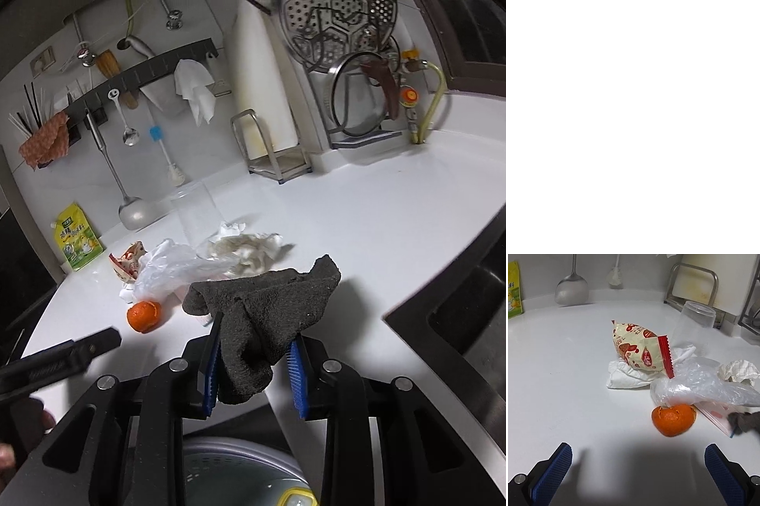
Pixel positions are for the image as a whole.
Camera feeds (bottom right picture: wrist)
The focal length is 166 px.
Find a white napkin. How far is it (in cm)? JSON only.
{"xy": [627, 376], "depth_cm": 18.1}
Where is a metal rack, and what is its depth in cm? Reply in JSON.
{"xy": [692, 288], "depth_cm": 40.1}
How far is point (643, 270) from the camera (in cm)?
42.7
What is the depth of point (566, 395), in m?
0.176
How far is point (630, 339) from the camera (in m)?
0.174
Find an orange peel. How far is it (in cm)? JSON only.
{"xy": [673, 419], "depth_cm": 14.6}
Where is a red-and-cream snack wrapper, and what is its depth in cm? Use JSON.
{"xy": [641, 350], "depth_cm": 16.3}
